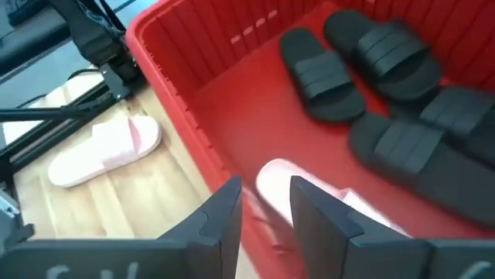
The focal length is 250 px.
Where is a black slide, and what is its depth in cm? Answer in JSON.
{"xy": [332, 98], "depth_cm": 43.6}
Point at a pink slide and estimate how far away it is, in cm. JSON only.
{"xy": [126, 138], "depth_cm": 49.9}
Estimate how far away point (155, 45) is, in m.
0.44
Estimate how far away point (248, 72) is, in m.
0.56
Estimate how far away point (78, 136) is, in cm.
59.5
